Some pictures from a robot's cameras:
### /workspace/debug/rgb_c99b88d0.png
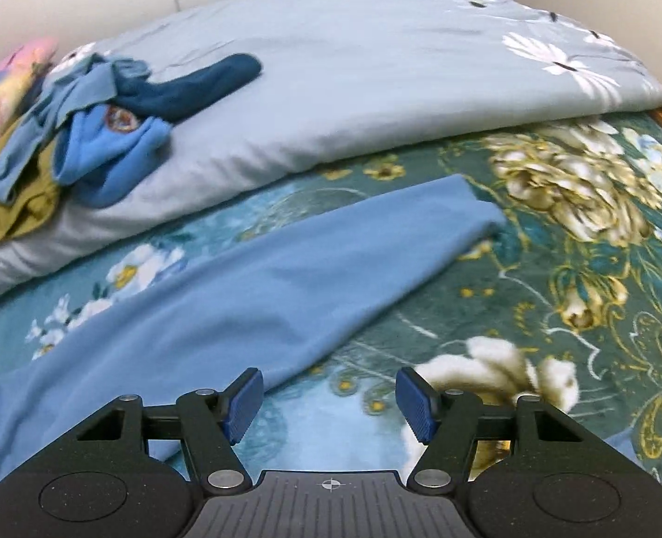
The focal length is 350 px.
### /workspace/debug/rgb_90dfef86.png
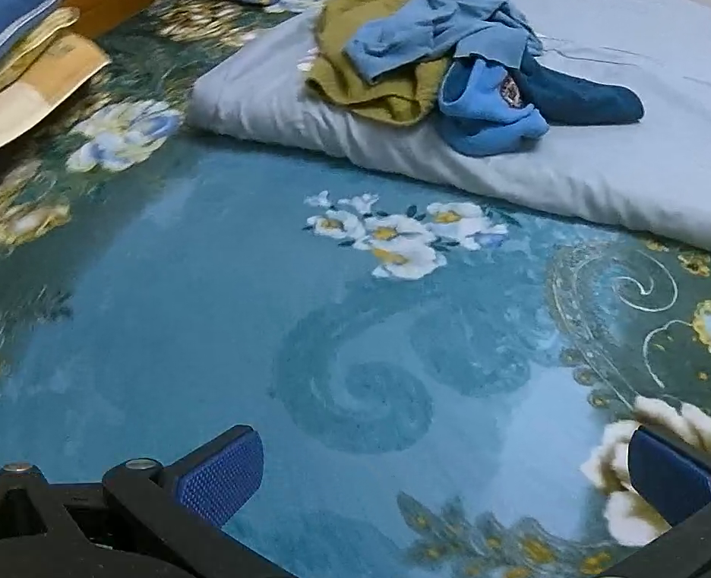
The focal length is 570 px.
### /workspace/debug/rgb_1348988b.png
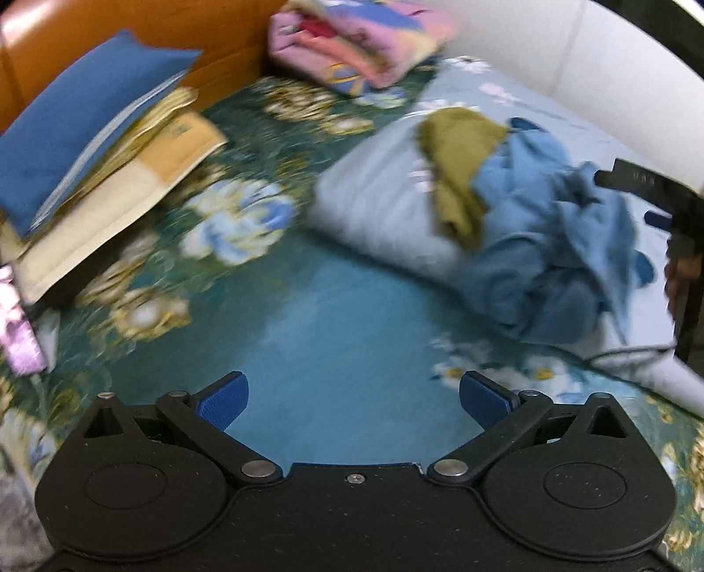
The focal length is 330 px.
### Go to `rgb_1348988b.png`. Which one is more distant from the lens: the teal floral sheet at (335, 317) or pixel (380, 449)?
the teal floral sheet at (335, 317)

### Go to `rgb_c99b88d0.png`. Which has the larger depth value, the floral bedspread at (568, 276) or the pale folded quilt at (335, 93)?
the pale folded quilt

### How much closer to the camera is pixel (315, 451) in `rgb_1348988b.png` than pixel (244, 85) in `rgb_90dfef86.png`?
0.428 meters

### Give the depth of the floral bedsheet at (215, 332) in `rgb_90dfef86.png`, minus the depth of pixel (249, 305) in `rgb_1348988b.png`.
0.133 meters

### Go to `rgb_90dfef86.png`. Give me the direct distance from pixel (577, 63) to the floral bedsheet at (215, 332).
~0.719 meters

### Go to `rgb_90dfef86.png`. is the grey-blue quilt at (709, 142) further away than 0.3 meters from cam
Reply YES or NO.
YES

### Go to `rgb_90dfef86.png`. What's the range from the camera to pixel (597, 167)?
~0.648 meters

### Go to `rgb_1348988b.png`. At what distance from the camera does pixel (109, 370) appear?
~0.346 meters

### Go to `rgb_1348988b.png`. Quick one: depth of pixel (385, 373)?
~0.394 meters

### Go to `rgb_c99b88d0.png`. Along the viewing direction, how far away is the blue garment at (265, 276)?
~0.312 meters

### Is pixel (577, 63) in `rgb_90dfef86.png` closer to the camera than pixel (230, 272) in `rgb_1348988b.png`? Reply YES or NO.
NO

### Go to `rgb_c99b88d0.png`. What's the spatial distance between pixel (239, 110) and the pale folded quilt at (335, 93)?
~0.120 meters

